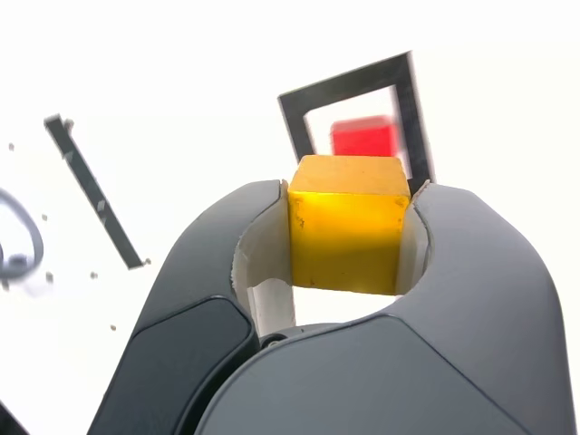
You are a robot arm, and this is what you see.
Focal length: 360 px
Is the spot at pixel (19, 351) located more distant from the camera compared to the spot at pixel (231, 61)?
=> yes
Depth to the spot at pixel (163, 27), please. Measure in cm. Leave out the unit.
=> 24.7
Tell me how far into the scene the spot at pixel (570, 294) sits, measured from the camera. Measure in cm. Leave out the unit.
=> 29.3
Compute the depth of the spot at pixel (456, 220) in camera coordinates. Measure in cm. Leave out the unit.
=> 8.2
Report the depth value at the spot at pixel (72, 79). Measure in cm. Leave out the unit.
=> 27.0
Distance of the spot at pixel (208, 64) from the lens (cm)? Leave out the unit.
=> 25.4
